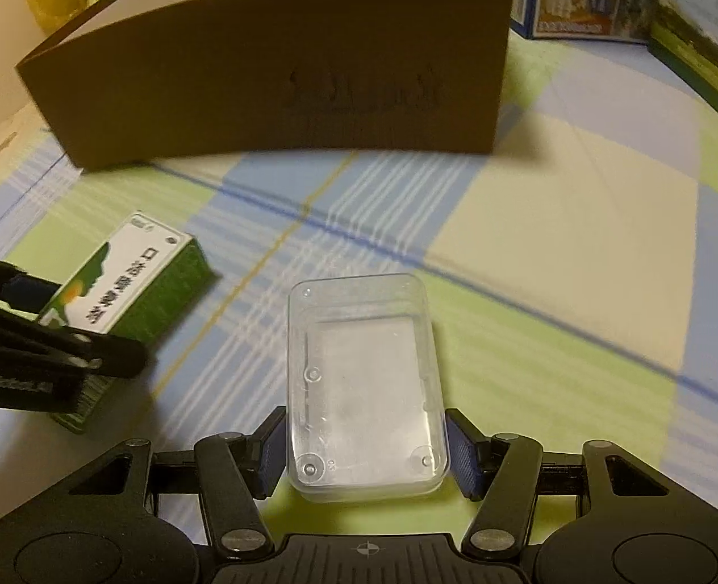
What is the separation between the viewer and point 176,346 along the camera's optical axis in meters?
0.190

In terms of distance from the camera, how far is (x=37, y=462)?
15.7 cm

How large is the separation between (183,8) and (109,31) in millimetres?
55

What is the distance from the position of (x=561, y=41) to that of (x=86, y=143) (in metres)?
0.466

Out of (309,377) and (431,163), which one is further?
(431,163)

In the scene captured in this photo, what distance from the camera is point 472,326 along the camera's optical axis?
0.604 feet

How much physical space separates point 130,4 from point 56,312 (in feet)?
1.179

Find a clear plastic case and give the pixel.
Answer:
[364,376]

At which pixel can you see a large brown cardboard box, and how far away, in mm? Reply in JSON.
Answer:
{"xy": [276, 64], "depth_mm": 214}

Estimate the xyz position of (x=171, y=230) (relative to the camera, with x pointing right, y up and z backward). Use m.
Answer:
(-0.092, 0.031, -0.195)

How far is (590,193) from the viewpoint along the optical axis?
0.749ft

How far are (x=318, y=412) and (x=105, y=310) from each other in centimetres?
11.2

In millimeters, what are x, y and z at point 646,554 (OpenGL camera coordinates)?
(43, -38, -44)

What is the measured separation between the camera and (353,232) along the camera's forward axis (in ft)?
0.724

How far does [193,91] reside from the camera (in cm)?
23.2

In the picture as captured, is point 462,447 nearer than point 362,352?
Yes

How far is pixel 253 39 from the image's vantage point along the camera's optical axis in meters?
0.201

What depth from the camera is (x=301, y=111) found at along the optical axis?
0.241 metres

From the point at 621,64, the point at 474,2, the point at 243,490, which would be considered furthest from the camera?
the point at 621,64
